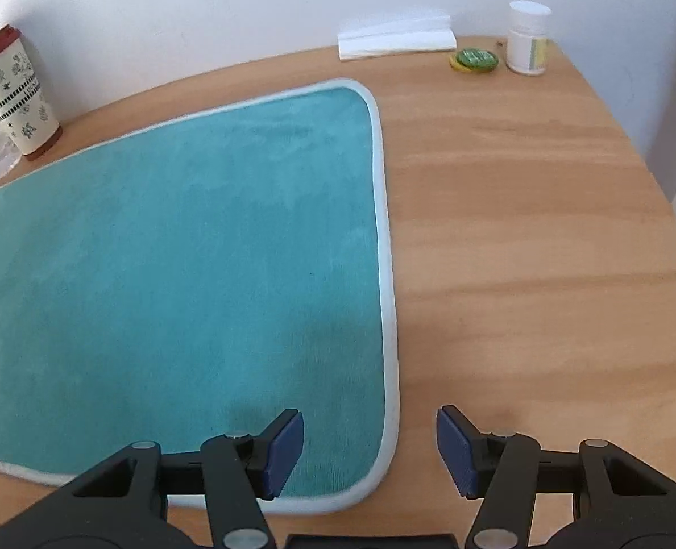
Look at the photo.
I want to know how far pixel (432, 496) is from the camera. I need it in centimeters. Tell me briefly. Pixel (432, 496) is at a depth of 17.8cm.
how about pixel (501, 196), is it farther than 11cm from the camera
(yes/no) Yes.
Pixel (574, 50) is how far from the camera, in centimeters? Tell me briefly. Pixel (574, 50) has a depth from the camera of 43.2cm.
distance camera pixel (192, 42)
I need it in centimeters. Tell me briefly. The camera sees pixel (192, 42) at a depth of 44.8cm.
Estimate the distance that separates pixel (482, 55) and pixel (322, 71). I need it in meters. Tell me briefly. Straight-line distance, pixel (482, 55) to pixel (322, 71): 0.168m.
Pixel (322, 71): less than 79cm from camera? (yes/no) Yes.
